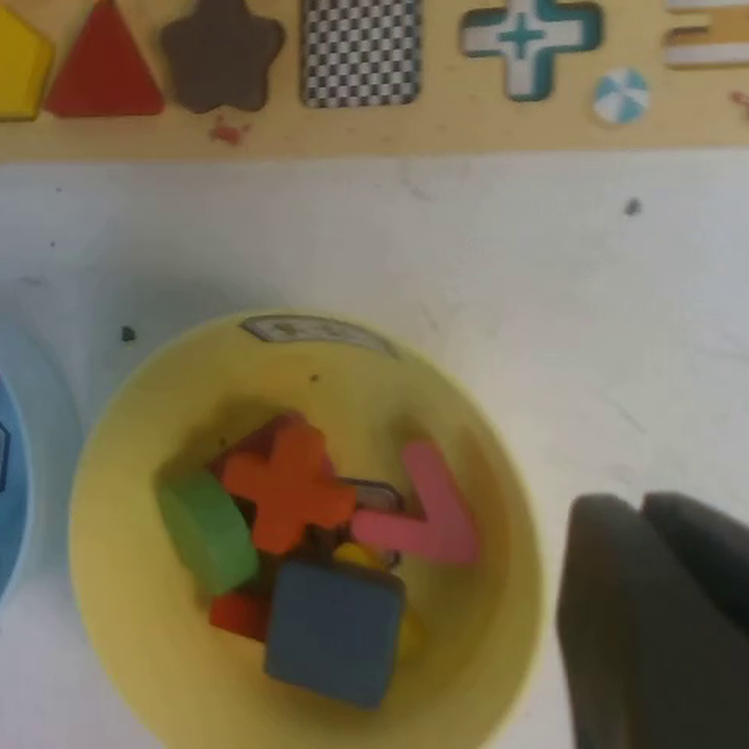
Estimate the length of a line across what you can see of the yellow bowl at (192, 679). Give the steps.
True span ≈ 11.9 cm
Opposite edges: (70, 530), (534, 530)
Apparent span = 534 - 70 = 464 px
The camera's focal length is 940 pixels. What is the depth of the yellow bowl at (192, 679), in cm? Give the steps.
Depth = focal length × true span / apparent span = 940 × 11.9 / 464 = 24.1 cm
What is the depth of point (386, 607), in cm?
24.1
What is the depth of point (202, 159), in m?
0.284
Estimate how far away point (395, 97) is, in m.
0.266
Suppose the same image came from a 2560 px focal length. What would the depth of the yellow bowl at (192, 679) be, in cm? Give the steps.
Depth = focal length × true span / apparent span = 2560 × 11.9 / 464 = 65.7 cm
